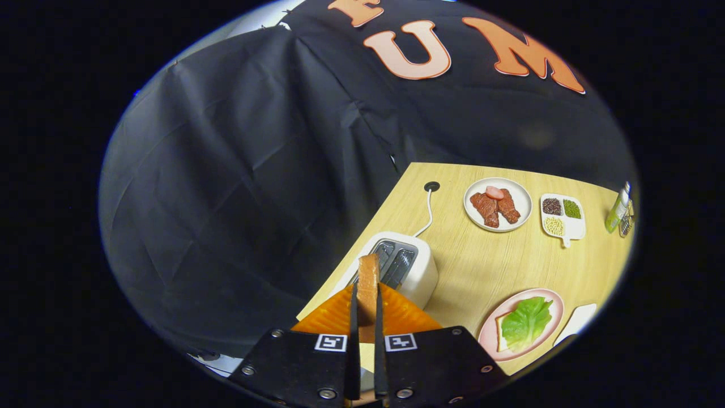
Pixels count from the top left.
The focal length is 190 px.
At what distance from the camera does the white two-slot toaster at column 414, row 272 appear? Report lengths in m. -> I'd say 0.253 m.
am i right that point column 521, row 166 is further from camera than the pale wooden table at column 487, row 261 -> Yes.
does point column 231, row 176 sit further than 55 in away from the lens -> No.
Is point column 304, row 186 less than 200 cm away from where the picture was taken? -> Yes.
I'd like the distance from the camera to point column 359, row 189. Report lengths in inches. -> 39.0 in, roughly.
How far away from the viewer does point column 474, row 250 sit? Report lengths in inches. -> 15.5 in, roughly.
